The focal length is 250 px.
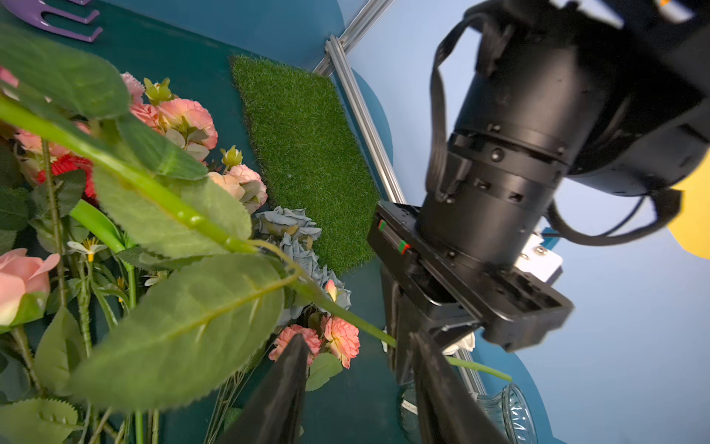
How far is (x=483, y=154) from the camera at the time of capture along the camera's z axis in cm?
12.7

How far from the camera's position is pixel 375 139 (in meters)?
0.69

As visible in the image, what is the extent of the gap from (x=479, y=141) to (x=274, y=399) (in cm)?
13.6

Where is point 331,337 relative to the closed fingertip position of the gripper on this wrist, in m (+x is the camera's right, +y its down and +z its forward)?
(-0.035, 0.133, 0.297)

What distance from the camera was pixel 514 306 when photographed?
11.2 centimetres

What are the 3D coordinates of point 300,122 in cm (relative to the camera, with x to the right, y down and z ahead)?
(-13.2, -20.7, 61.3)

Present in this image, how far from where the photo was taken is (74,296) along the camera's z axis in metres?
0.26

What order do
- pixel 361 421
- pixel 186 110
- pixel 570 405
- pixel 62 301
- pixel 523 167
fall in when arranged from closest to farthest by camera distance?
pixel 523 167, pixel 62 301, pixel 186 110, pixel 361 421, pixel 570 405

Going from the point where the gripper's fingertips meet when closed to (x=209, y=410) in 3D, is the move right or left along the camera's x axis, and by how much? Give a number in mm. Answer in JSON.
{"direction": "left", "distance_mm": 176}

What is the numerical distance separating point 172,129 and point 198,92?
147 millimetres

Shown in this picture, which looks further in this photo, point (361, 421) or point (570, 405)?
point (570, 405)

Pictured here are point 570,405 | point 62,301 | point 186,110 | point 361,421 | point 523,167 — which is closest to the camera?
point 523,167

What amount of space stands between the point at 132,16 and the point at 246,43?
0.21 meters

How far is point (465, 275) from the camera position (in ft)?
0.41

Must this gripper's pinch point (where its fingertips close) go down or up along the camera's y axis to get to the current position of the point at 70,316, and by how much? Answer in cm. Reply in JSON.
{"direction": "down", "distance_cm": 4.7}

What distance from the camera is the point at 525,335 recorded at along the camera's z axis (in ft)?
0.36

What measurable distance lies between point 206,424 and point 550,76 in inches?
17.18

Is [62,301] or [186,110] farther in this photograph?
[186,110]

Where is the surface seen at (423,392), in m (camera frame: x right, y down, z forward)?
(0.023, 0.056, 0.082)

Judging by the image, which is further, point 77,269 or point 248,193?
point 248,193

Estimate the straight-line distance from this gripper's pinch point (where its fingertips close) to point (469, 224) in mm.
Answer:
84

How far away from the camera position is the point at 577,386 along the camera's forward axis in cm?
49.3

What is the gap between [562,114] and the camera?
0.12 m

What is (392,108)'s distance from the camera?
0.68 metres

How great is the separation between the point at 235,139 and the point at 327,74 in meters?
0.41

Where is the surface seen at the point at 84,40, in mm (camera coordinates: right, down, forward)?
(-402, -238, 369)

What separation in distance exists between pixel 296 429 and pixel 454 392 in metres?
0.05
